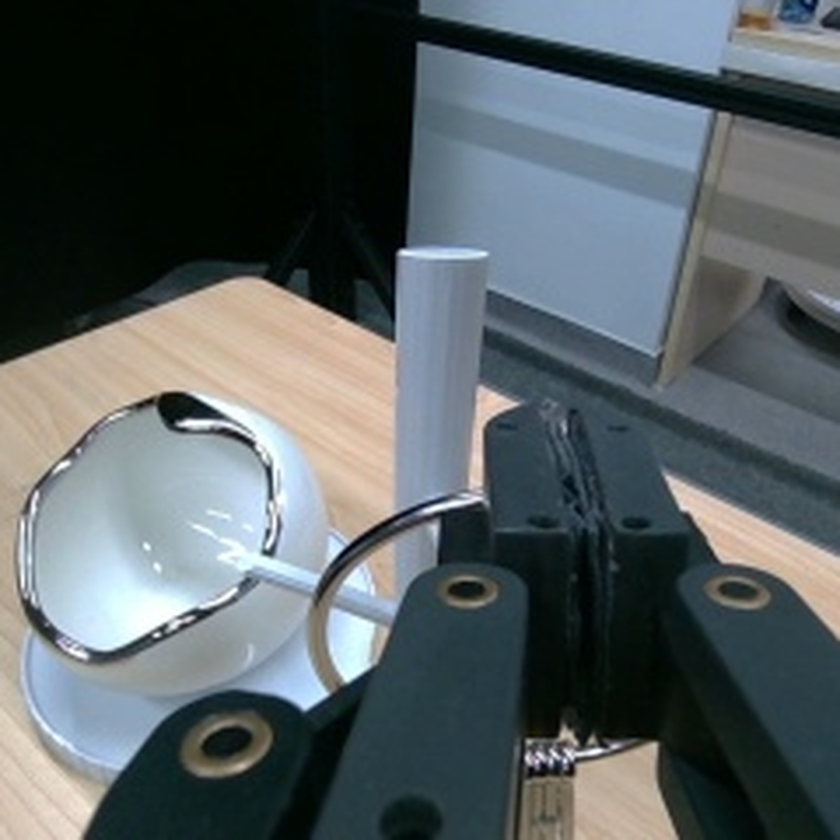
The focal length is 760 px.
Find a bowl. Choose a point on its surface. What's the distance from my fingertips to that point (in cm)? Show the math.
Where the fingertips would meet: at (548, 463), depth ≈ 11.2 cm
Bowl: at (176, 502), depth ≈ 38.6 cm
Ahead = object depth − fingertip depth = 38.6 − 11.2 = 27.4 cm
Right of the fingertips ≈ -16.7 cm
Down from the fingertips ≈ 3.6 cm
Distance = √(ahead² + right² + down²) = √(27.4² + (-16.7)² + 3.6²) = 32.3 cm
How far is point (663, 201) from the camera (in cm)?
151.8
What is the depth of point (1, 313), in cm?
129.4
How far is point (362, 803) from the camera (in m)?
0.048
